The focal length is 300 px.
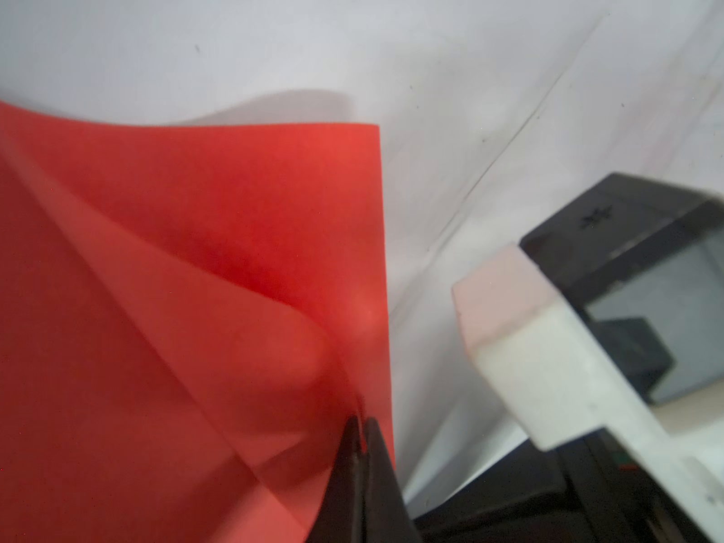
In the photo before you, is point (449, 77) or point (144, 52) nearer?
point (144, 52)

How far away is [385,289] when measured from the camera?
0.349ft

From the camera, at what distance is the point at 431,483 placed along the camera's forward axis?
13.7cm

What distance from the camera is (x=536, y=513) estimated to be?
9.5 centimetres

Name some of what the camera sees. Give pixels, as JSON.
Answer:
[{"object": "red paper", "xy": [143, 306]}]

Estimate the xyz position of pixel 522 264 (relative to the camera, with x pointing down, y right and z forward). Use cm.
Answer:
(-0.1, 3.3, 6.3)

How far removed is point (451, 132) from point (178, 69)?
8.7 cm

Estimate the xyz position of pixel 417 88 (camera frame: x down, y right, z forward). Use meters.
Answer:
(-0.057, 0.019, 0.101)

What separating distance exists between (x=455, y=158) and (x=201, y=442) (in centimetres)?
12.0

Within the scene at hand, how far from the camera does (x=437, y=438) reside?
0.135 metres

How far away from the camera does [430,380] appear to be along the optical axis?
0.127m

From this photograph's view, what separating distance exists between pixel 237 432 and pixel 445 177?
0.344 ft

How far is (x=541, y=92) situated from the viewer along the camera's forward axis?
5.38 inches

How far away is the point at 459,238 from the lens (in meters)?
0.123

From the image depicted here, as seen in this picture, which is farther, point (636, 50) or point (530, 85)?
point (636, 50)

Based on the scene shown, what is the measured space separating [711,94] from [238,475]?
1.375 ft

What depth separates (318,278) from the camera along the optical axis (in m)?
0.093
